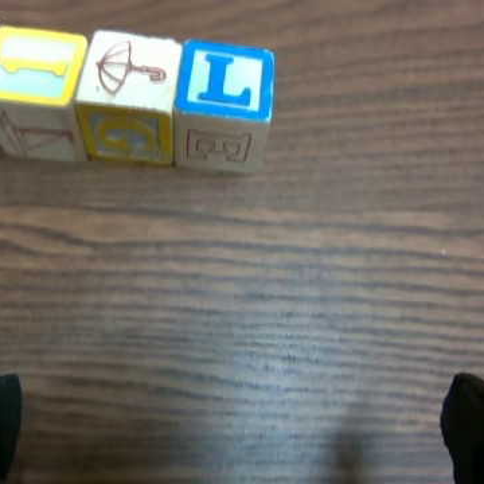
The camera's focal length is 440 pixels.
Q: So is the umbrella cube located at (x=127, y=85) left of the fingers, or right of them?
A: left
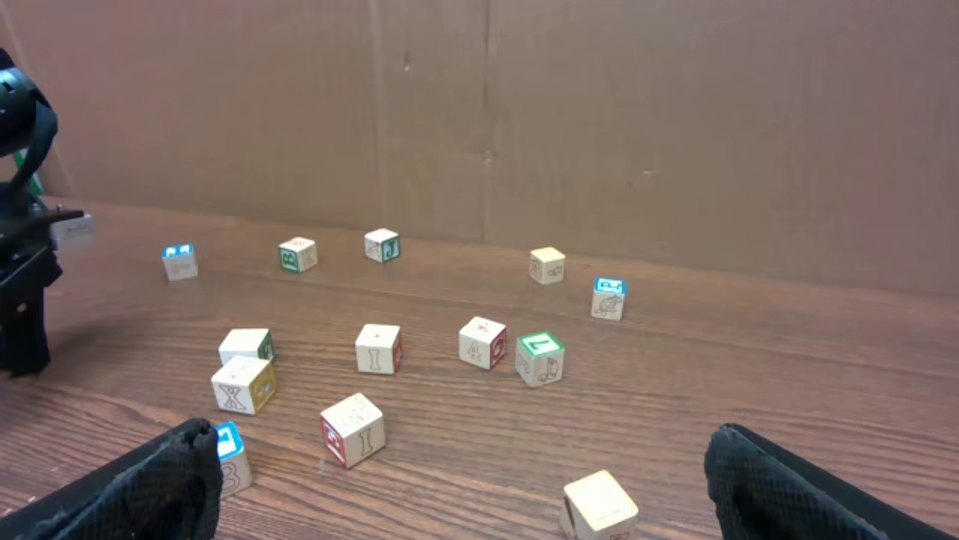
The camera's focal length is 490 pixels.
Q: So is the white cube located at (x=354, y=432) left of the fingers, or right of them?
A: left
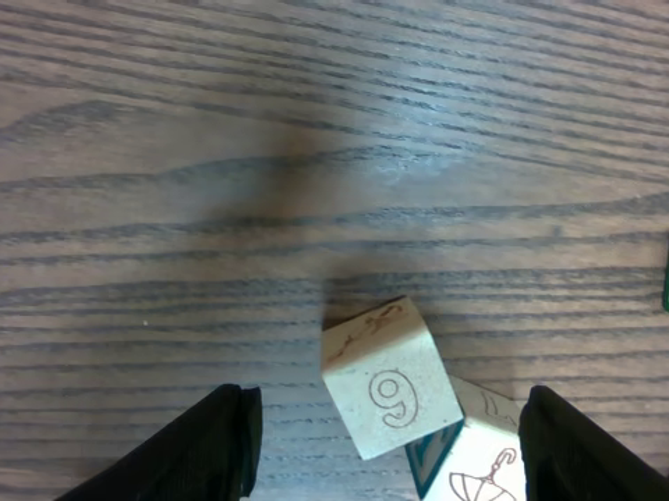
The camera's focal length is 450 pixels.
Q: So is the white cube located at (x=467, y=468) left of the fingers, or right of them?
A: right
